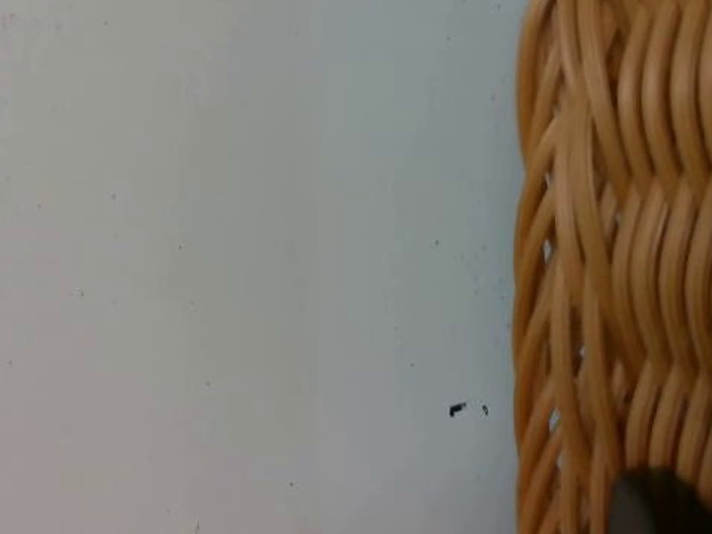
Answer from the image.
Report the depth value at the point at x=161, y=387. Give it in centimetres. A rough figure will do. Format: JSON Answer: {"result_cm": 24}
Compare the depth of the point at x=169, y=46 and the point at x=481, y=482. Which is farther? Format: JSON Answer: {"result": "point at x=481, y=482"}
the depth at the point at x=341, y=364, in centimetres? A rough figure will do. Format: JSON Answer: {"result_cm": 27}
How far off is the point at x=82, y=318 from whoever took this picture, in centimetres? A rough figure will do. Format: JSON Answer: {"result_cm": 22}
Can you estimate how far the point at x=73, y=463 is from the point at x=161, y=387, in centimetres? A rough figure will do. Format: JSON Answer: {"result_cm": 3}
Please determine how far apart the point at x=341, y=364 and the point at x=169, y=46 are. Give it in centimetres. A rough figure will do. Format: JSON Answer: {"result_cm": 10}
